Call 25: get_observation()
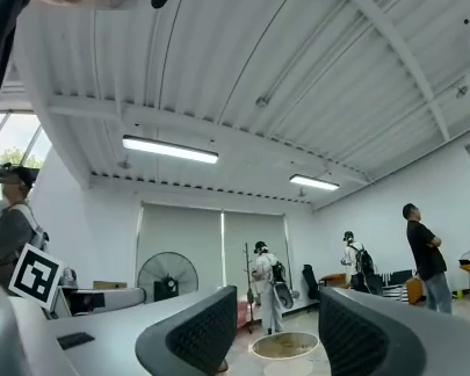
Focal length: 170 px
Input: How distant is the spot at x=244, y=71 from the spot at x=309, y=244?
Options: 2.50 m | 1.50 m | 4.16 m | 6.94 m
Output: 4.16 m
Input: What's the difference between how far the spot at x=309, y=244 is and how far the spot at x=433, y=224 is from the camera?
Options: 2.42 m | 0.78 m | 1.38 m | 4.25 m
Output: 2.42 m
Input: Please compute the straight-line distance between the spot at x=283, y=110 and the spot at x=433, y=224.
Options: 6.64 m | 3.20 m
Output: 3.20 m
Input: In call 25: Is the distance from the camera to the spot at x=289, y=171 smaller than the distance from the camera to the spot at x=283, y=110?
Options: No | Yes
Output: No
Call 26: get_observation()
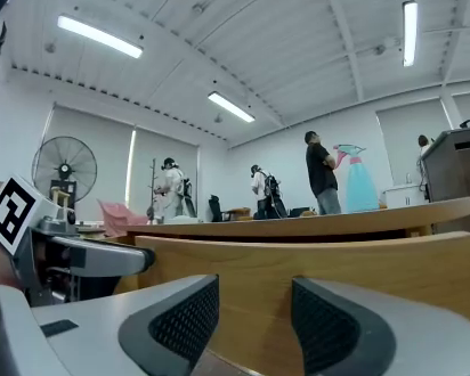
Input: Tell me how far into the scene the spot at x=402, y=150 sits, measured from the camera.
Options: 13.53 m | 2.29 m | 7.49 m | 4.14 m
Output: 2.29 m
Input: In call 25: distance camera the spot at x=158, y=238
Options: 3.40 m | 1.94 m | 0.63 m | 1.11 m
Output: 3.40 m
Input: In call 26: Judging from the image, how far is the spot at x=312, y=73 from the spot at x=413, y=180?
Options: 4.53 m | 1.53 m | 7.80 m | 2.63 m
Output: 2.63 m
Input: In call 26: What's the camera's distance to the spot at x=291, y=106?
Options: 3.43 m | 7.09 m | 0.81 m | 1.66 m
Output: 3.43 m
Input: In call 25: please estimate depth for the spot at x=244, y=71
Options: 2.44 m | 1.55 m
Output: 1.55 m
